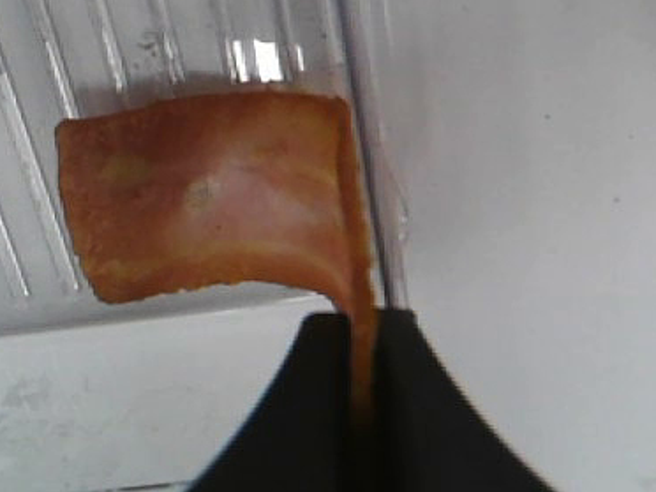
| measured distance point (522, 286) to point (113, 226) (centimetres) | 8.7 |
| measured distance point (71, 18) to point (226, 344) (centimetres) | 7.9 |
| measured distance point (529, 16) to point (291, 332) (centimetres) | 8.7 |
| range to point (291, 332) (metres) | 0.199 |
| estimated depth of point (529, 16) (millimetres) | 159 |
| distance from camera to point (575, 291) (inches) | 7.5 |
